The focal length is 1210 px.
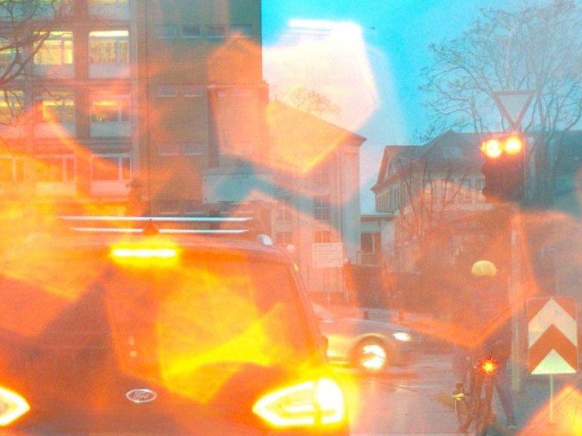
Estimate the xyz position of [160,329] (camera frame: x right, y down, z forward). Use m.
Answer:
(-0.51, 0.42, 4.70)

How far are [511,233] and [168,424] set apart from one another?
27.8ft

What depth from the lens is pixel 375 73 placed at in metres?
15.9

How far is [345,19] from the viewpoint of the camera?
51.8ft

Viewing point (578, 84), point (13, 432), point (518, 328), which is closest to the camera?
point (13, 432)

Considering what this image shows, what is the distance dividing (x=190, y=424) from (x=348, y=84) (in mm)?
11645

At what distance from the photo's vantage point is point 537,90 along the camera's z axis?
1577 centimetres

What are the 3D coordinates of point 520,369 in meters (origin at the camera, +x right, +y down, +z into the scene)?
(2.36, 1.49, 12.54)

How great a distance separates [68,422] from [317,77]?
11.8 m

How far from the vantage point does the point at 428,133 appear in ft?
42.2

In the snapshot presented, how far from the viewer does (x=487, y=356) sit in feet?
41.0

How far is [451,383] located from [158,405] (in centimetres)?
832

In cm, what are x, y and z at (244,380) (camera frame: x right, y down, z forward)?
(-18, 61, 472)

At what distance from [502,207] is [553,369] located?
167 centimetres

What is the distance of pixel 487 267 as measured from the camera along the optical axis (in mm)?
12603

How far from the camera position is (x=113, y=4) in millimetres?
12824

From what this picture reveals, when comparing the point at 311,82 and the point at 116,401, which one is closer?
the point at 116,401

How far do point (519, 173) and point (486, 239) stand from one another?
722 millimetres

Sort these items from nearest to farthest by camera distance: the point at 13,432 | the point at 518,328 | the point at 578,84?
the point at 13,432
the point at 518,328
the point at 578,84

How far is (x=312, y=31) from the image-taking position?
15903mm

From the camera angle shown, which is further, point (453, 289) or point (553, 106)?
point (553, 106)

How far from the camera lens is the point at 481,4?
1571cm
